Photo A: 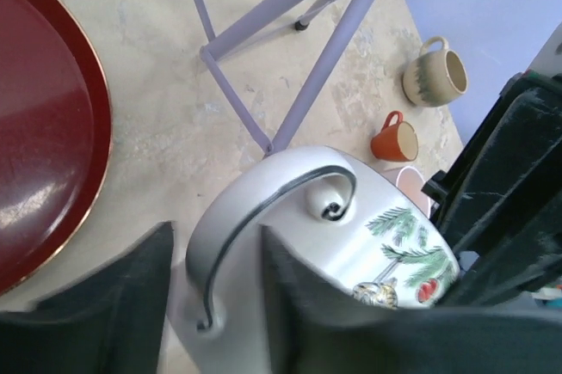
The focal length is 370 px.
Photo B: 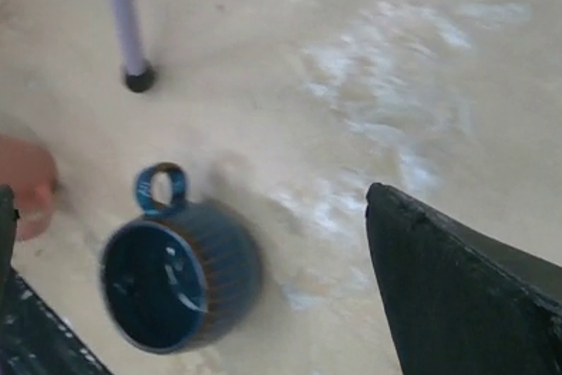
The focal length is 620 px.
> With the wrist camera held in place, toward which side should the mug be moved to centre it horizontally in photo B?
right
